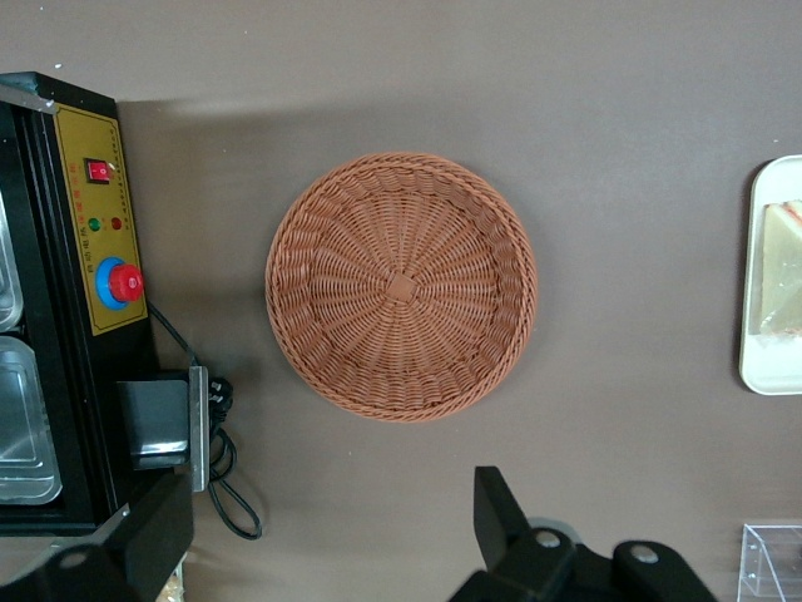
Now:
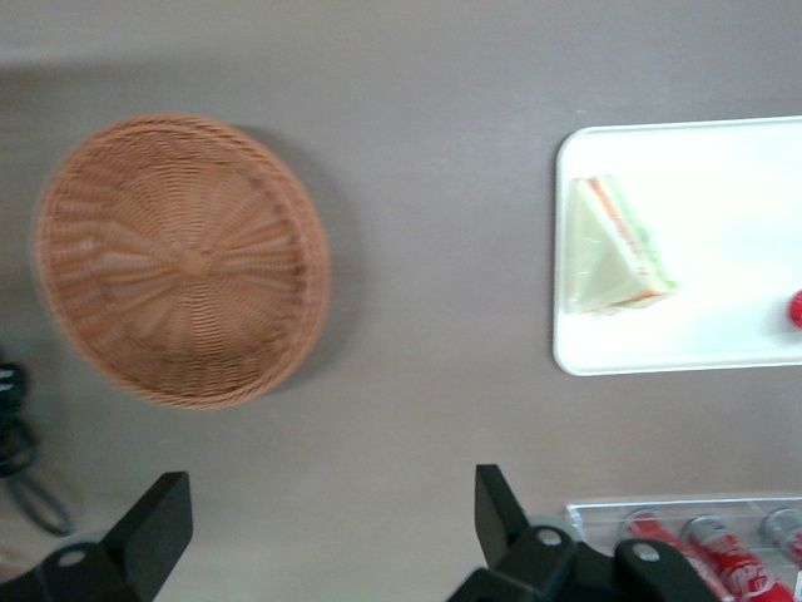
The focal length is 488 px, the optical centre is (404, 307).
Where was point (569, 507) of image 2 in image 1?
[746, 527]
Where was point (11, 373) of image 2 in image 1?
[221, 386]
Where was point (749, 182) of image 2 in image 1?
out of view
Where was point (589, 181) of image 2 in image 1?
[783, 206]
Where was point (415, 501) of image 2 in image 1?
[589, 516]
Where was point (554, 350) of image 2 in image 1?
[740, 370]
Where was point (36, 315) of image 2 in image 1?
[246, 333]
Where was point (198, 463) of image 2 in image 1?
[382, 475]
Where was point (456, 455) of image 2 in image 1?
[631, 471]
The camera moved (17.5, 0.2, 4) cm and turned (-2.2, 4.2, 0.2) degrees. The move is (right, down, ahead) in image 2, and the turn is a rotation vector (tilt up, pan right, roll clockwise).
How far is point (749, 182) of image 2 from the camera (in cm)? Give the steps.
Match in image 1: out of view, so can't triangulate
Depth by eye ≈ 50.5 cm
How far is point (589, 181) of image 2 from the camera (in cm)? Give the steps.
Match in image 1: (783, 206)
Lens distortion: small
With the camera's turn undone = (783, 206) rotated by (2.2, -4.2, -0.2) degrees = (731, 191)
Shift in x = 731 − 589 = 142 px
Pixels from centre = 731 − 404 = 327 px
Depth = (focal length × move right − pixels from centre × move ahead) / shift = (488 × 17.5 − 327 × 4) / 142 = (8540 − 1308) / 142 = 7232 / 142 = 50.9 cm
